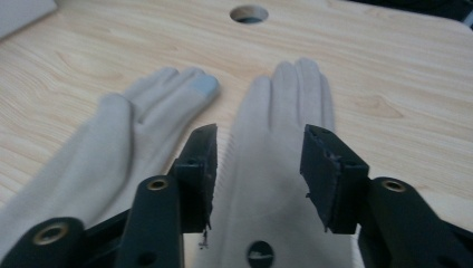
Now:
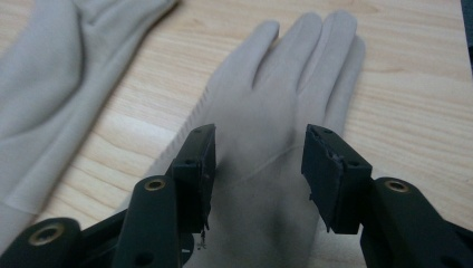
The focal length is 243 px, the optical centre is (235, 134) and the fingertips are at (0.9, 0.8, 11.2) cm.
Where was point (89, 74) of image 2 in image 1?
[135, 172]
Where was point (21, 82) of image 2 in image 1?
[79, 186]
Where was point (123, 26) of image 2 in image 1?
[167, 124]
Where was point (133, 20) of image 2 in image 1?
[176, 118]
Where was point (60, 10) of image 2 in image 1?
[117, 113]
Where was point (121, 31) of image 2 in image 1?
[165, 129]
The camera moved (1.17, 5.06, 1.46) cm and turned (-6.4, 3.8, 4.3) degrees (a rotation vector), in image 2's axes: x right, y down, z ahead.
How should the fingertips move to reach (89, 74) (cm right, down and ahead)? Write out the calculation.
Same point in image 1: (135, 172)
Lens distortion: small
With the camera's turn undone = (135, 172) rotated by (6.4, -3.8, -4.3) degrees = (119, 153)
Shift in y = 153 - 74 = 79 px
Pixels from centre = 153 - 134 = 19 px
Depth = (focal length × move down - pixels from centre × move ahead) / shift = (243 × 5.06 - 19 × 1.46) / 79 = (1229.58 - 27.74) / 79 = 1201.84 / 79 = 15.2 cm
Right of the camera = (x - centre x) × depth / focal length = (89 - 235) × 15.2 / 243 = -9.1 cm
Down from the camera = (y - centre y) × depth / focal length = (74 - 134) × 15.2 / 243 = -3.8 cm
Offset = (right, down, depth) - fingertips = (-9.1, -3.8, 15.2) - (0.9, 0.8, 11.2) = (-10.0, -4.6, 4.0) cm
Between the fingers? no
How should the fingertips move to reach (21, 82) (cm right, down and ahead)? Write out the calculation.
Same point in image 1: (79, 186)
Lens distortion: small
With the camera's turn undone = (79, 186) rotated by (6.4, -3.8, -4.3) degrees = (62, 172)
Shift in y = 172 - 82 = 90 px
Pixels from centre = 172 - 134 = 38 px
Depth = (focal length × move down - pixels from centre × move ahead) / shift = (243 × 5.06 - 38 × 1.46) / 90 = (1229.58 - 55.48) / 90 = 1174.1 / 90 = 13.0 cm
Right of the camera ≈ -11.6 cm
Down from the camera ≈ -2.8 cm
Offset = (right, down, depth) - fingertips = (-11.6, -2.8, 13.0) - (0.9, 0.8, 11.2) = (-12.5, -3.6, 1.8) cm
Between the fingers? no
